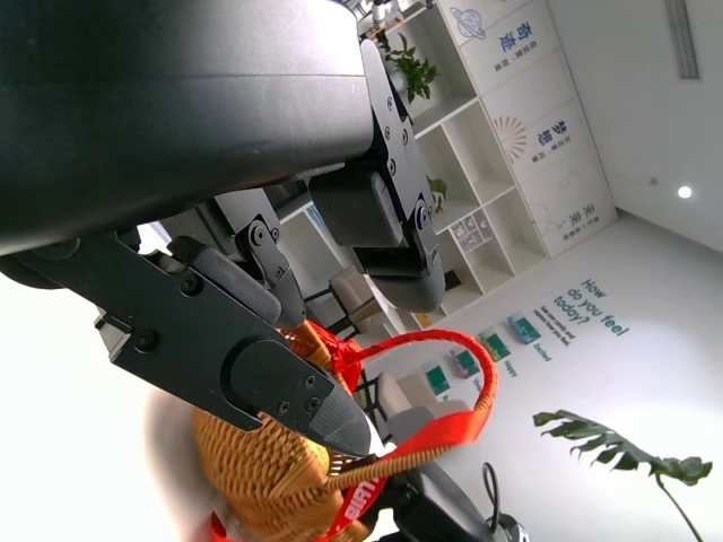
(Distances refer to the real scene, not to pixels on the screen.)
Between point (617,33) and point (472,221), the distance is 1.70 metres.
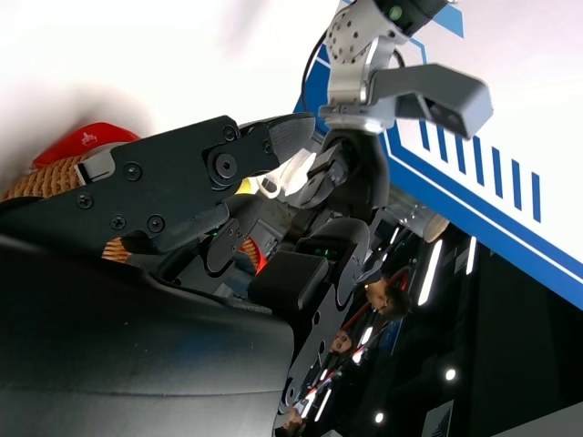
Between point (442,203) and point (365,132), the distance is 0.93 metres.
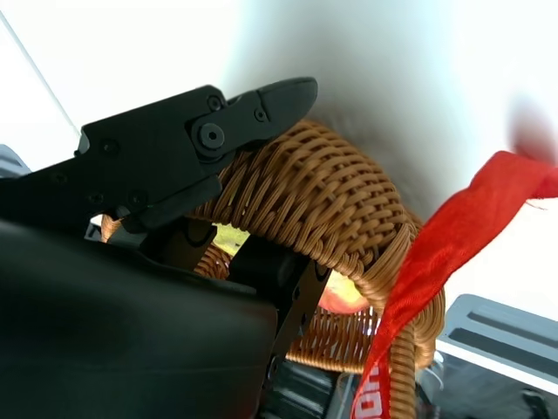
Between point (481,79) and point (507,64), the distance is 0.01 metres.
